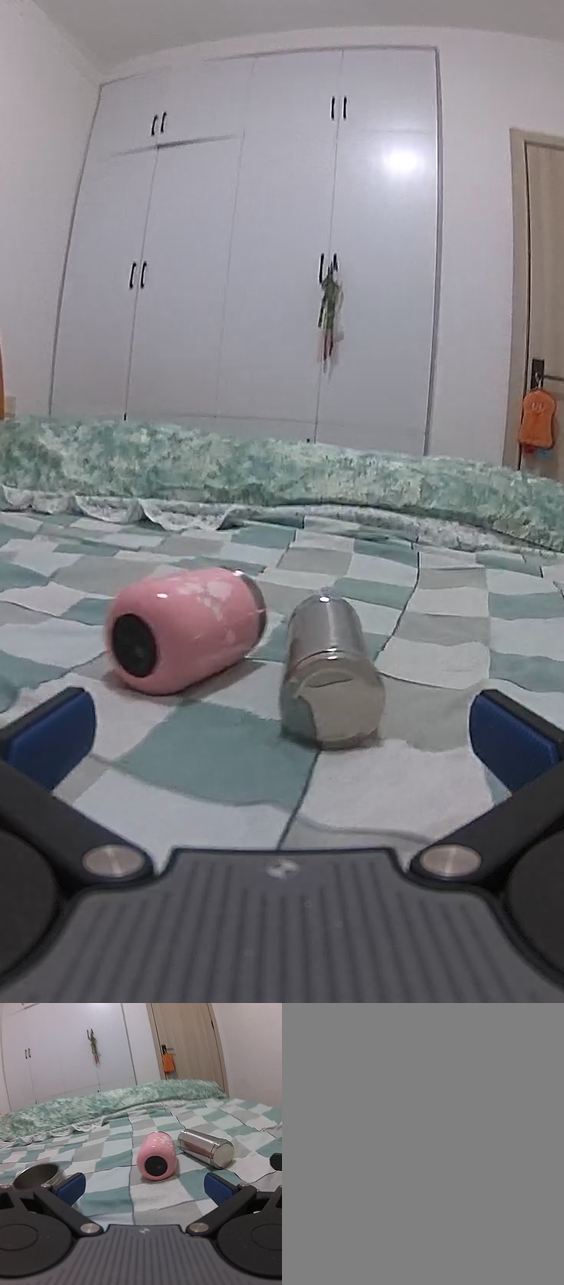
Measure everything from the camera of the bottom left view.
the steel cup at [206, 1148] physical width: 63 mm
